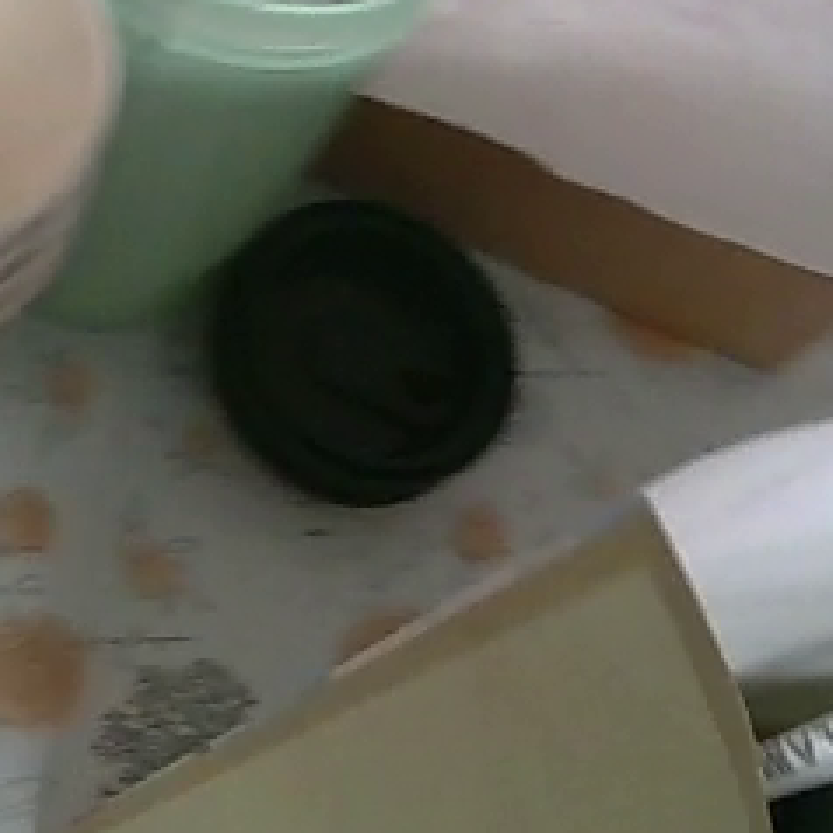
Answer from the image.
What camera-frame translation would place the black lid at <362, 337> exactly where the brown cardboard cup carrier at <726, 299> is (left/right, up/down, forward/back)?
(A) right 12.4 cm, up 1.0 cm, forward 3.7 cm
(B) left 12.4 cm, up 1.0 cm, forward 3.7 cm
A
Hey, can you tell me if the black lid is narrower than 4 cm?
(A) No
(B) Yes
A
